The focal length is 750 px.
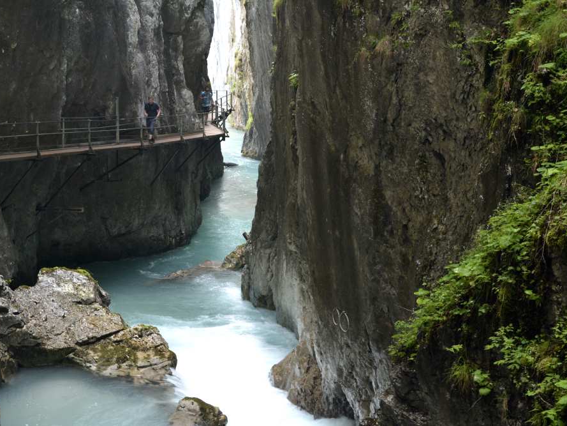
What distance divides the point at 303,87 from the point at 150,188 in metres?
16.3

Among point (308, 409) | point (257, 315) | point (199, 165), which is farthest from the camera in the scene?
point (199, 165)

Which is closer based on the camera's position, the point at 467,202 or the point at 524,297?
the point at 524,297

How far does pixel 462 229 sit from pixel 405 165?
1.37 meters

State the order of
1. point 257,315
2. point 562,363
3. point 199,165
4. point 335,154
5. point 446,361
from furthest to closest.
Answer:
point 199,165
point 257,315
point 335,154
point 446,361
point 562,363

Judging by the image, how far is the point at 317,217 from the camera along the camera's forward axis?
1092 cm

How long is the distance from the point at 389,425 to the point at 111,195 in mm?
18809

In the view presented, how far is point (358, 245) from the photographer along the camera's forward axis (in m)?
9.51

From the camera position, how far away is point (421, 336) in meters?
7.01

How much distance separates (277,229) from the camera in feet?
63.5

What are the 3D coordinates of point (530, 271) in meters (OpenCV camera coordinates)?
(1.88, 0.45, 5.64)

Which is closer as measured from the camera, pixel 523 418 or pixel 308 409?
pixel 523 418

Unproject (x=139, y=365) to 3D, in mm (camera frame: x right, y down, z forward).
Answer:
(-2686, 2829, 13911)

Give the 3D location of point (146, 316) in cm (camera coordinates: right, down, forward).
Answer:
(-350, 264, 1906)

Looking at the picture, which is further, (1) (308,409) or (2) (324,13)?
(1) (308,409)

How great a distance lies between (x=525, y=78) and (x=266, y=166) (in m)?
13.9

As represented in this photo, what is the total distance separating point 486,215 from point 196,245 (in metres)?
22.3

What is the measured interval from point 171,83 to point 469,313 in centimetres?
2428

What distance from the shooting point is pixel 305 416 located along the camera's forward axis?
12638 mm

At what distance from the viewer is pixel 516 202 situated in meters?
6.50

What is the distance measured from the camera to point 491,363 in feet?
19.7

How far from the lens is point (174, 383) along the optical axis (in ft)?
45.4

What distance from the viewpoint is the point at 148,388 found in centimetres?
1330
